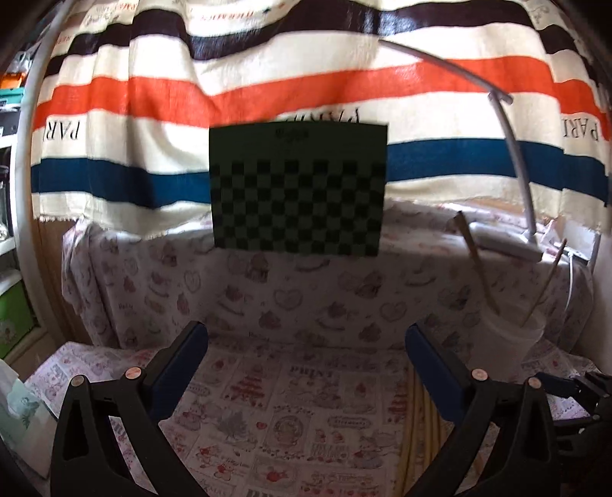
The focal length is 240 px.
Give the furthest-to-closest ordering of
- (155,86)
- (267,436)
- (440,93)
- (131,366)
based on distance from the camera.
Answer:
(440,93) > (131,366) > (155,86) > (267,436)

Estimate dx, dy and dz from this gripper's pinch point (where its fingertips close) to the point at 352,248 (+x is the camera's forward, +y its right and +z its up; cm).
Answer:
(10.0, 4.7, 4.1)

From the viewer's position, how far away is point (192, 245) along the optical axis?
0.906 ft

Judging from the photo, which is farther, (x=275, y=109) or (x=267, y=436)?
(x=275, y=109)

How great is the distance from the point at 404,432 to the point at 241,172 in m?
0.31

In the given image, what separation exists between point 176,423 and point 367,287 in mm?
265

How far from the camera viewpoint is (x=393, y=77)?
0.920ft

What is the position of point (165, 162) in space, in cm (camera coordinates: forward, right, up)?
(25.5, -18.4, 12.3)

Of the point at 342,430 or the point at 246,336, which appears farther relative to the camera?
the point at 246,336

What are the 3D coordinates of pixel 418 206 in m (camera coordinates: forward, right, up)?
(0.337, 0.181, 0.078)

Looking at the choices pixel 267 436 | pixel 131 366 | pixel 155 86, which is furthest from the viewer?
pixel 131 366

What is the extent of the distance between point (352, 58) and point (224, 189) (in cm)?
28.0

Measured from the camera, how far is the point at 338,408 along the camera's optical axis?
0.688ft

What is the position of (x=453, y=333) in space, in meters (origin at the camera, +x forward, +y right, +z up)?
(0.279, 0.218, -0.115)

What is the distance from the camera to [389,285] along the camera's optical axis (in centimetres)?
26.5

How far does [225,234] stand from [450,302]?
287 millimetres

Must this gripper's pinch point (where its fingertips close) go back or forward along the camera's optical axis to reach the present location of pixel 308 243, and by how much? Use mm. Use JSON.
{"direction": "forward", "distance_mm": 103}

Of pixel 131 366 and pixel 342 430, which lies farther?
pixel 131 366

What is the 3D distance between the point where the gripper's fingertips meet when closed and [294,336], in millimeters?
188

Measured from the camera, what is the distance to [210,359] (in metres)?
0.27

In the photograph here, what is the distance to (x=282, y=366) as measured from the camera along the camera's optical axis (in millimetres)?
271

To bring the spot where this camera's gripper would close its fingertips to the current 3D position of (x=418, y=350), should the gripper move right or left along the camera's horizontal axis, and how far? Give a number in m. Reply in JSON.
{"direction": "right", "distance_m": 0.052}

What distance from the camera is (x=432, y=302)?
0.873 feet

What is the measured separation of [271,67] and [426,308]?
0.37m

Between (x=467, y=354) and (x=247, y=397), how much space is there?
30.9 centimetres

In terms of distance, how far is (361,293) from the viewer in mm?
272

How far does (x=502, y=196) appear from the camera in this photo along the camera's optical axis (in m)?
0.28
